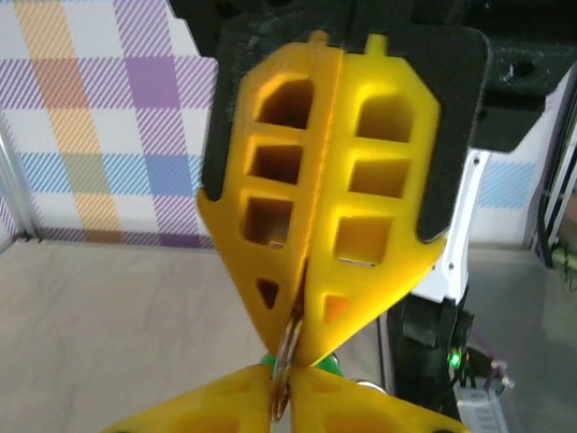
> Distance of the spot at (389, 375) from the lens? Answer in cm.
54.1
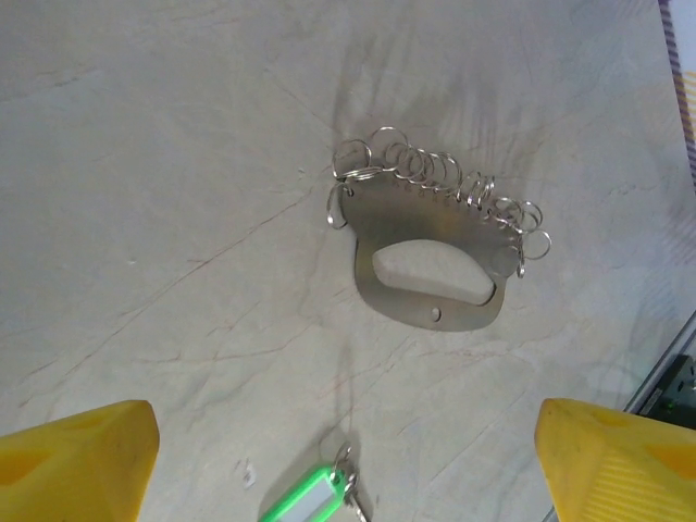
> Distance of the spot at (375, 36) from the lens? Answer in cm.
23.2
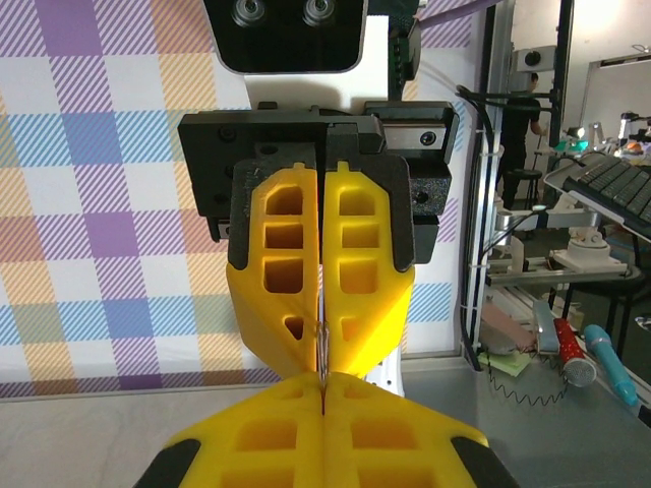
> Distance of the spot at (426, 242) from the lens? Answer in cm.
16.9
